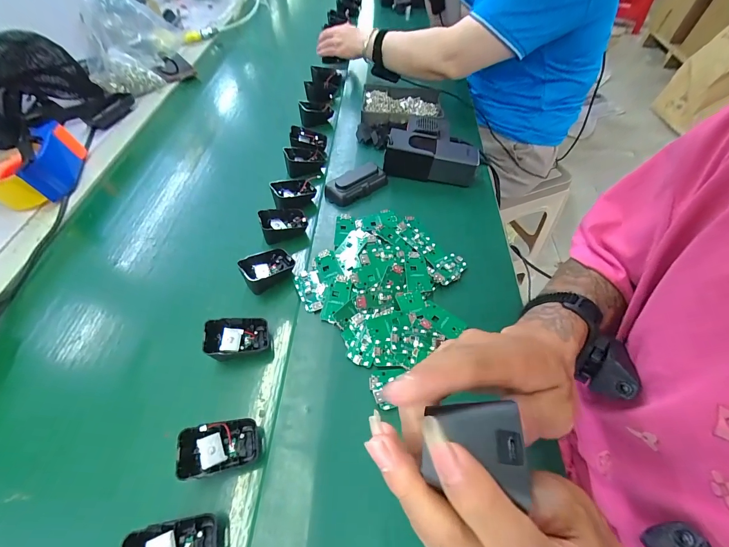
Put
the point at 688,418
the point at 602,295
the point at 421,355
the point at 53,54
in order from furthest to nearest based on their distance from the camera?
the point at 53,54
the point at 421,355
the point at 602,295
the point at 688,418

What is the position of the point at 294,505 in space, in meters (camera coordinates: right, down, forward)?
(-0.064, 0.214, 0.297)

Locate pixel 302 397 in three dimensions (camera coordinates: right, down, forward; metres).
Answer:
(-0.068, 0.135, 0.351)

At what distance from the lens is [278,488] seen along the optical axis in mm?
303

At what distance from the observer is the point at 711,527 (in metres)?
0.206

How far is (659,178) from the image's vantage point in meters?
0.281

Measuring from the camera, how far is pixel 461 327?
1.313 feet

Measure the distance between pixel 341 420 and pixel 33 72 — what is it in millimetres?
958

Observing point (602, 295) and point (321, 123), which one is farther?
point (321, 123)

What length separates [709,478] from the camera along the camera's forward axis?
0.666 feet

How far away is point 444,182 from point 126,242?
529 millimetres

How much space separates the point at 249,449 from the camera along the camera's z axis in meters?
0.323

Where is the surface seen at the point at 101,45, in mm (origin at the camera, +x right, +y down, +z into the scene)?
(-564, -489, 691)

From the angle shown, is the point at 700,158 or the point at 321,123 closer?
the point at 700,158

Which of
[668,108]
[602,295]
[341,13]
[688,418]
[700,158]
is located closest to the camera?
[688,418]

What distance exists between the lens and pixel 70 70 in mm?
696

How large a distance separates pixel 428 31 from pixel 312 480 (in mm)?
783

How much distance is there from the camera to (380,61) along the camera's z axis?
0.732 metres

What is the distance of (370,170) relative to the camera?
53.5cm

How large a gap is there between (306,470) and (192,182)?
500mm

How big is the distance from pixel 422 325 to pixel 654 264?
0.220 metres

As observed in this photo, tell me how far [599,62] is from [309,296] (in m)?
0.817

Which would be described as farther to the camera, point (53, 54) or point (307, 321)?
point (53, 54)
